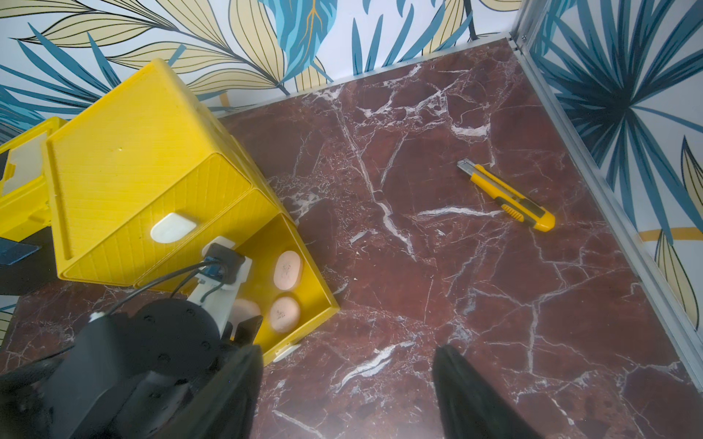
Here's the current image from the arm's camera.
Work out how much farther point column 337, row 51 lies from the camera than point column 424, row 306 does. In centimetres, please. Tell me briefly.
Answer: 16.9 cm.
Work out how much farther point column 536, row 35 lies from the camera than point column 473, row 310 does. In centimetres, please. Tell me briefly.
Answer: 16.3 cm.
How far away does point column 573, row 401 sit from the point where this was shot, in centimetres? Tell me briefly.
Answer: The depth is 29.8 cm.
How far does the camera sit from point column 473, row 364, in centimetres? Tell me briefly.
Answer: I'd estimate 33.0 cm.
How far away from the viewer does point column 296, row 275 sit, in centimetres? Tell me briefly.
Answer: About 39.3 cm.
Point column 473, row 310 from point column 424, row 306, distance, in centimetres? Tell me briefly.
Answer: The distance is about 6.7 cm.
